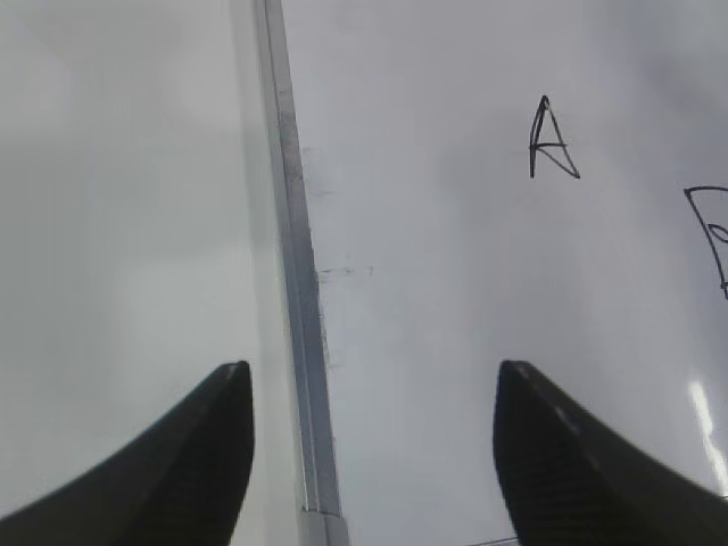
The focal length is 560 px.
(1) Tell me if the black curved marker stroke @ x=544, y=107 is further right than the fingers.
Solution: Yes
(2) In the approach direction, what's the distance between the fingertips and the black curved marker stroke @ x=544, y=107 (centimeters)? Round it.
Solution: 30
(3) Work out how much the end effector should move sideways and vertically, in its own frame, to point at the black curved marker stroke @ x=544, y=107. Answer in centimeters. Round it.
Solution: right: 12 / up: 3
